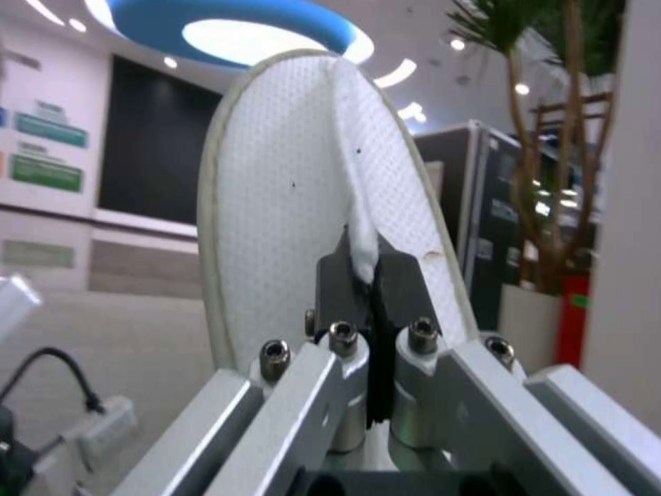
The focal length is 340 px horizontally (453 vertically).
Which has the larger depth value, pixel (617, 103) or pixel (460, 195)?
Pixel (460, 195).
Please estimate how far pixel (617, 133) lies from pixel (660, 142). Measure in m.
0.14 m.
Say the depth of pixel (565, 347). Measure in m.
1.55 m.
